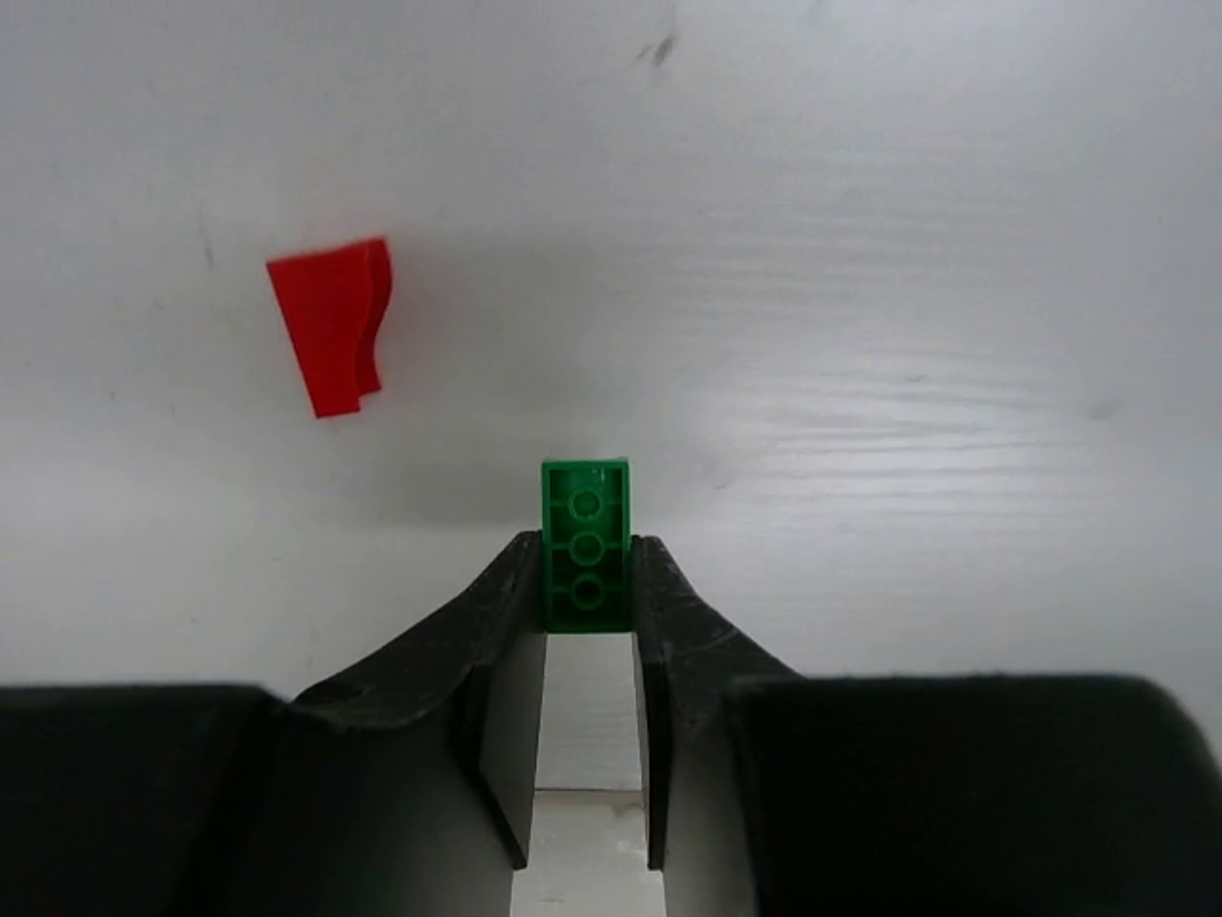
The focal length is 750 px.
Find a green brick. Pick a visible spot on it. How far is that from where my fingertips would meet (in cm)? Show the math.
Where the fingertips would meet: at (587, 551), depth ≈ 14.9 cm
Green brick: at (587, 518), depth ≈ 13.3 cm
Ahead = object depth − fingertip depth = 13.3 − 14.9 = -1.6 cm
Right of the fingertips ≈ 0.1 cm
Down from the fingertips ≈ -0.7 cm
Straight-line distance = √(ahead² + right² + down²) = √((-1.6)² + 0.1² + (-0.7)²) = 1.7 cm
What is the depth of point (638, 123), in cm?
14.6
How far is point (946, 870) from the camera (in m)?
0.029
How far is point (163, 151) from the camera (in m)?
0.148
